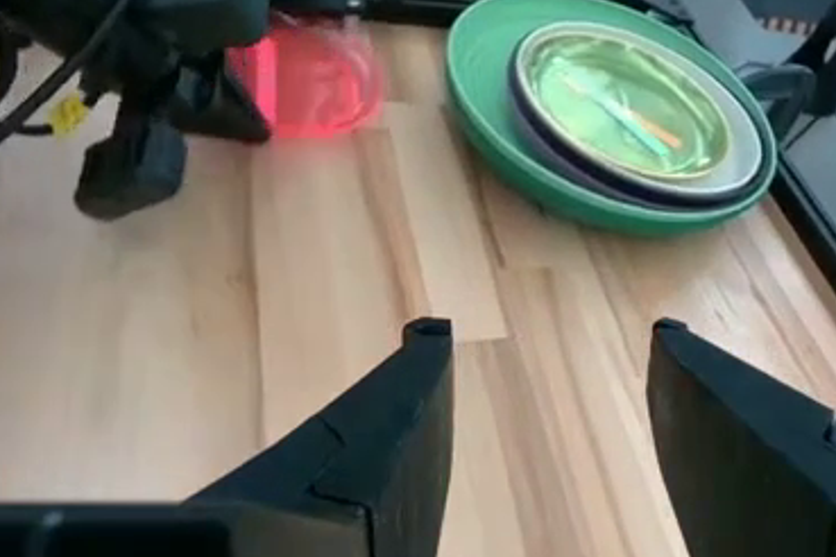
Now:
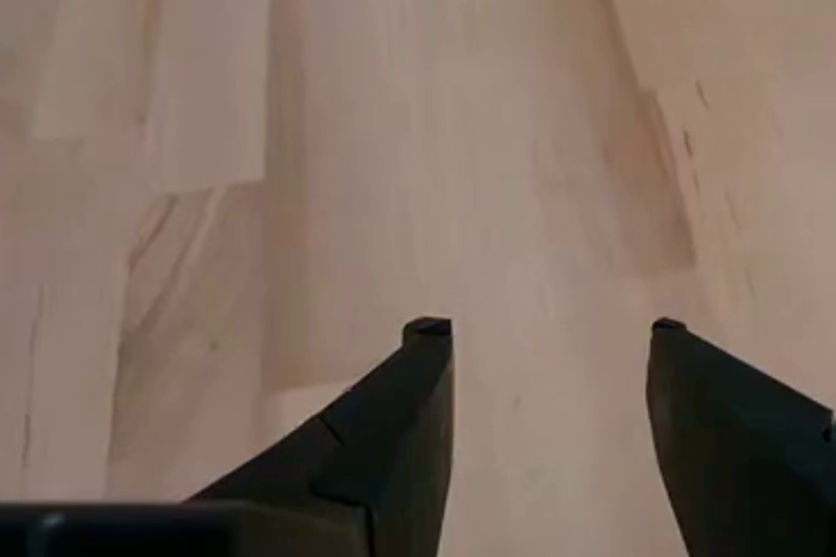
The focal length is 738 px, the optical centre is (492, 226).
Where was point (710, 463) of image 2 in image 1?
on the gripper
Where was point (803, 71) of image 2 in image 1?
hidden
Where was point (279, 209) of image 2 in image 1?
out of view
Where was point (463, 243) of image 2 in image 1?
out of view
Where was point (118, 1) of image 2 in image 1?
out of view
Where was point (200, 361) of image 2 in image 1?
out of view
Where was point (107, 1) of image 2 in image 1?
out of view
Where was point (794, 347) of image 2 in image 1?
out of view
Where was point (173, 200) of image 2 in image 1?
out of view
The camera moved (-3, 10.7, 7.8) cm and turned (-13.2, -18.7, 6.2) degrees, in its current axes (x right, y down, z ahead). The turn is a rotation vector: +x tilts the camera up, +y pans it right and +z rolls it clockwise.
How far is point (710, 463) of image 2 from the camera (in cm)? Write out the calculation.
Match in image 1: it moves with the camera, so can't triangulate
Depth ≈ 8.4 cm
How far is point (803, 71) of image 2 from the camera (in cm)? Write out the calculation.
Match in image 1: hidden, so can't triangulate
Depth ≈ 26.7 cm
